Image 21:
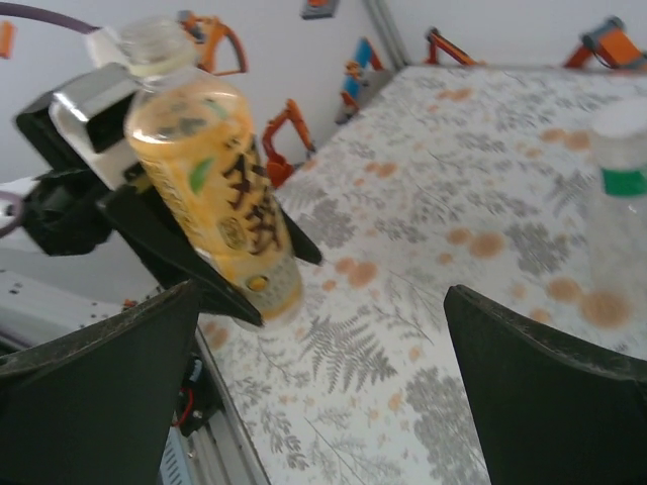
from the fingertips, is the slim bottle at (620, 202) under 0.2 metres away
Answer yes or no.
No
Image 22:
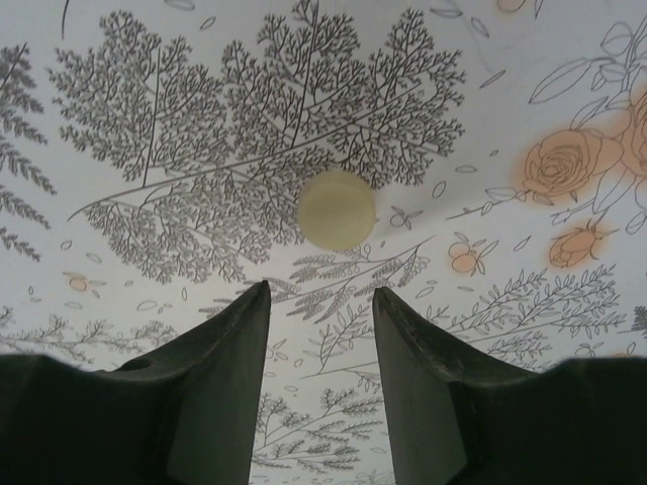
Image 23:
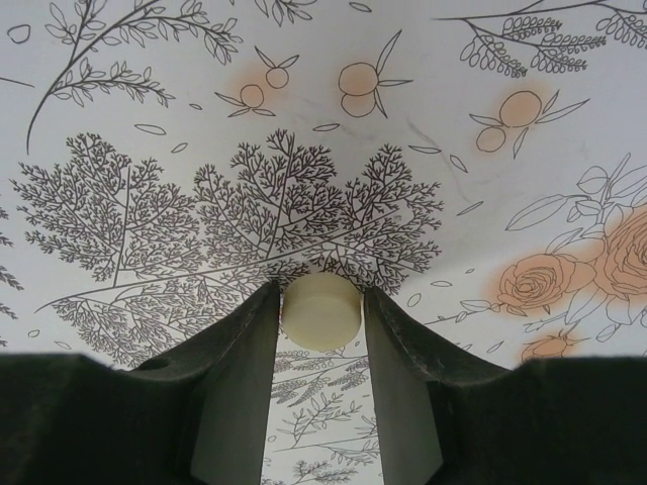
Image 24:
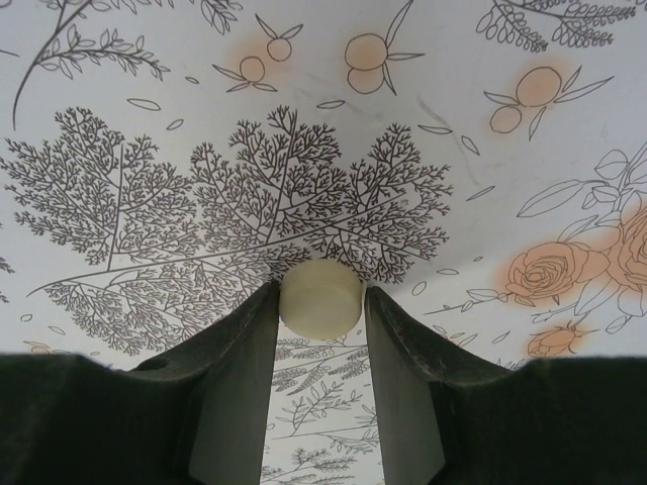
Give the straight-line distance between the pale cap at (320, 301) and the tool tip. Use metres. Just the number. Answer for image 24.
0.011
